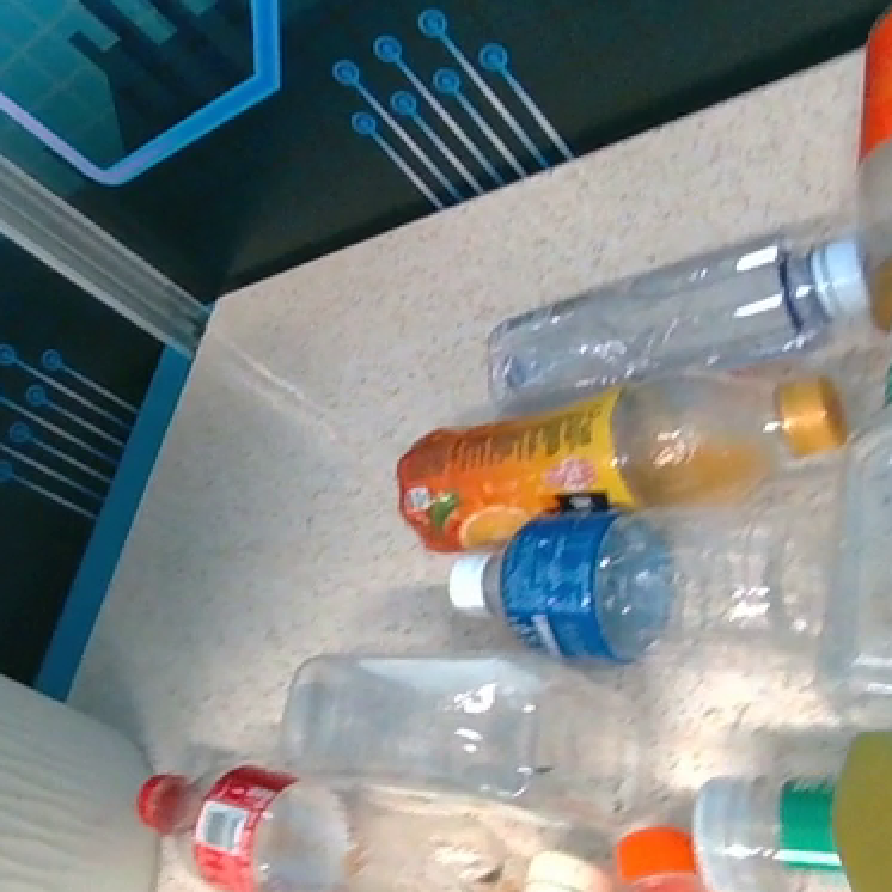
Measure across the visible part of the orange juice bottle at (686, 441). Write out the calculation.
Physical size ≈ 20.1 cm
Opposite edges: (400, 494), (842, 413)
Size in the image = sqrt((842 - 400)^2 + (494 - 413)^2) = 449 px
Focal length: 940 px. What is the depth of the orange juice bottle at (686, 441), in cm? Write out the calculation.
Distance = focal length * physical size / size in the image = 940 * 20.1 / 449 = 42.1 cm
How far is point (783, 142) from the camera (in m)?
0.50
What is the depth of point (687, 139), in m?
0.55
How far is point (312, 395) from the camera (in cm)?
68.4
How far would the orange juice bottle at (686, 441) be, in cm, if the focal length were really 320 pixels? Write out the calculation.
Distance = focal length * physical size / size in the image = 320 * 20.1 / 449 = 14.3 cm
